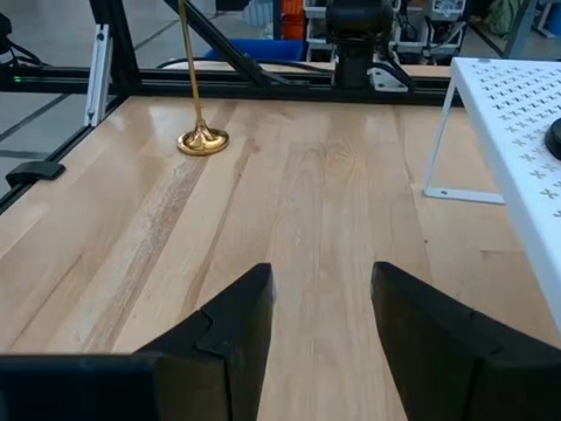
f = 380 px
Does pixel x=456, y=149 appear closer to the camera than pixel x=457, y=29 in this picture?
A. Yes B. No
=> A.
Depth-wise, pixel x=264, y=161 or pixel x=447, y=234: which comes first?
A. pixel x=264, y=161 B. pixel x=447, y=234
=> B.
how far away is pixel x=483, y=330 from pixel x=147, y=191
A. 39.3 cm B. 24.2 cm
=> A.
